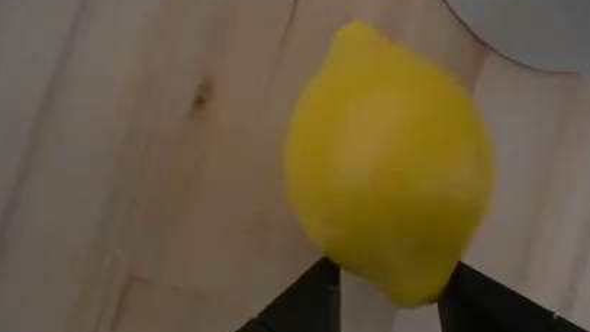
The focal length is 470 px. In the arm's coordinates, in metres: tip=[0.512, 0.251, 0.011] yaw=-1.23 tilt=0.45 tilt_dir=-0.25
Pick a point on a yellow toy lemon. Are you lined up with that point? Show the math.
Yellow toy lemon: pixel (389, 154)
Spot straight below the gripper: (391, 283)
Error right in the image ≈ -0.006 m
Error up in the image ≈ 0.028 m
Image right, in the arm's axes = (cos(yaw), sin(yaw)) = (cos(-1.23), sin(-1.23)) = (0.334, -0.942)
Image up, in the arm's axes = (-sin(yaw), cos(yaw)) = (0.942, 0.334)
Move = error right × image right + error up × image up = -0.006 × (0.334, -0.942) + 0.028 × (0.942, 0.334) = (0.024, 0.015) m
Target = tip + move = (0.512, 0.251) + (0.024, 0.015) = (0.536, 0.266) m
Distance to move = √(0.024² + 0.015²) = 0.028 m
Lined up (within 0.02 m)? 0.028 ≥ 0.02, so no
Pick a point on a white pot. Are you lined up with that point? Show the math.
White pot: pixel (571, 0)
Spot straight below the gripper: (391, 283)
Error right in the image ≈ 0.036 m
Error up in the image ≈ 0.064 m
Image right, in the arm's axes = (cos(yaw), sin(yaw)) = (cos(-1.23), sin(-1.23)) = (0.334, -0.942)
Image up, in the arm's axes = (-sin(yaw), cos(yaw)) = (0.942, 0.334)
Move = error right × image right + error up × image up = 0.036 × (0.334, -0.942) + 0.064 × (0.942, 0.334) = (0.072, -0.013) m
Target = tip + move = (0.512, 0.251) + (0.072, -0.013) = (0.584, 0.238) m
Distance to move = √(0.072² + (-0.013)²) = 0.073 m
Lined up (within 0.02 m)? 0.073 ≥ 0.02, so no
